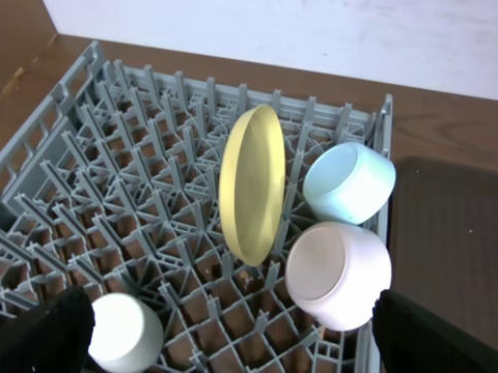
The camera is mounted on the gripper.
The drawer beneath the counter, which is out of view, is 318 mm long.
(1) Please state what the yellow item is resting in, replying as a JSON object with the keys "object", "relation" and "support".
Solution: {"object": "yellow item", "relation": "in", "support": "grey rack"}
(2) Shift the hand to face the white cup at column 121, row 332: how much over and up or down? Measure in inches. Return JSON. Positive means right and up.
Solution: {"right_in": -3.9, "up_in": -6.9}
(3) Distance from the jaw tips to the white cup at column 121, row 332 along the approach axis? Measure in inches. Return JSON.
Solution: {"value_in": 5.5}
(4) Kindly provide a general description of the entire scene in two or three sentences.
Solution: A grey rack with rows of upright prongs stands on a brown surface, with a plain white area behind it. It holds a yellow oval-looking item, a pale blue cup-like item and a pale pinkish cup-like item, while a round white item is visible at the lower left. Dark gripper fingers appear at the two lower corners of the photo.
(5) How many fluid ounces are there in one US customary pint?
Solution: 16 US fluid ounces
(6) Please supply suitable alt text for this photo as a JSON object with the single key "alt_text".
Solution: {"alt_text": "Overhead view of a grey pronged rack holding pale and yellow dishware, with dark gripper fingers at the lower corners."}
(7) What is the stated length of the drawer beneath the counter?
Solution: The drawer is stated to be 318 mm long.
